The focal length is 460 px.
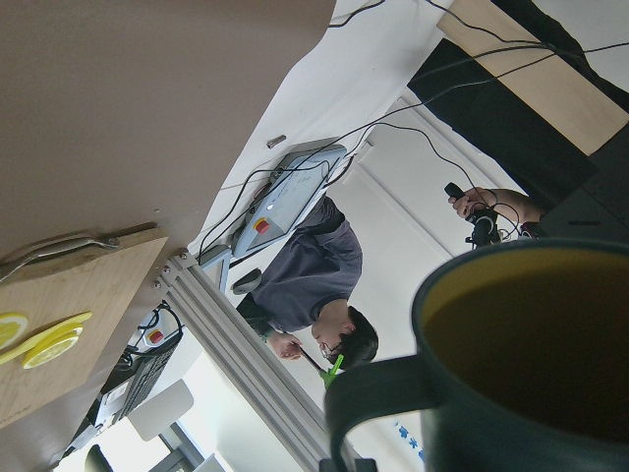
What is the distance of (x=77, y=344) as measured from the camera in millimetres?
544

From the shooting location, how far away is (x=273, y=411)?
1.766 feet

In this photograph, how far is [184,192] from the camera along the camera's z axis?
0.486 metres

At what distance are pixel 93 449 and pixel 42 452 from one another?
0.531ft

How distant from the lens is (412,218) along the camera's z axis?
2486 mm

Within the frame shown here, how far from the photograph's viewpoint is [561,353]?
0.488ft

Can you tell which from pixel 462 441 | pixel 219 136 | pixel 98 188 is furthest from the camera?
pixel 219 136

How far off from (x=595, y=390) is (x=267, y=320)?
5.591 feet

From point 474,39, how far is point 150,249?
0.755m

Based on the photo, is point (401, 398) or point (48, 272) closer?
point (401, 398)

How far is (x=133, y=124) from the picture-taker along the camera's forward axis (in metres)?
0.349

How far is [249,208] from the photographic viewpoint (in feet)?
2.959

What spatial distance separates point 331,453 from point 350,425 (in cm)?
1.0

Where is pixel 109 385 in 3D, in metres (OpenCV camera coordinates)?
(-0.450, 0.323, 1.001)

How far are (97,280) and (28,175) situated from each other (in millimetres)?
174

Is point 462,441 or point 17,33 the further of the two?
point 17,33

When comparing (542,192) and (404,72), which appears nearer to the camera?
(404,72)

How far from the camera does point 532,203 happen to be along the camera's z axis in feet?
4.379

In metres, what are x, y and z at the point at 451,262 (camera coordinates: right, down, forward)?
(0.041, 0.007, 0.137)

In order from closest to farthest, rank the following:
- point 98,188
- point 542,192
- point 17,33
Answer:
point 17,33, point 98,188, point 542,192

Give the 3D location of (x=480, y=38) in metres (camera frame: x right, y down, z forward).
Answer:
(0.323, -0.392, 0.894)

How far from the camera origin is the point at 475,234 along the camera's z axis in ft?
3.486

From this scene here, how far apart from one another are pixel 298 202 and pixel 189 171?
0.614 m
